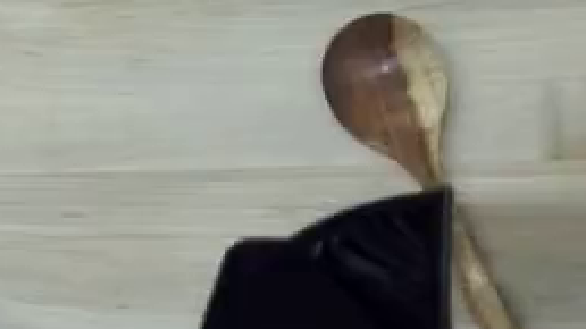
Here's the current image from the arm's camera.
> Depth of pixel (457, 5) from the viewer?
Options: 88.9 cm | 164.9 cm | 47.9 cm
47.9 cm
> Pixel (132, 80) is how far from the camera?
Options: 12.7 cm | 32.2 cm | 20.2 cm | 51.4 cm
51.4 cm
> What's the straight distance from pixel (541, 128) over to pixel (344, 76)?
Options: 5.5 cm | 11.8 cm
11.8 cm
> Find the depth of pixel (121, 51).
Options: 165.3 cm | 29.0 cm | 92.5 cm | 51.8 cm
51.8 cm
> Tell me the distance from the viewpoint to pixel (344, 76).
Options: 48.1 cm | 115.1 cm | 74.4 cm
48.1 cm
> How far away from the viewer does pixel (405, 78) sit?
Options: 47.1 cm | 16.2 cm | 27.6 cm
47.1 cm
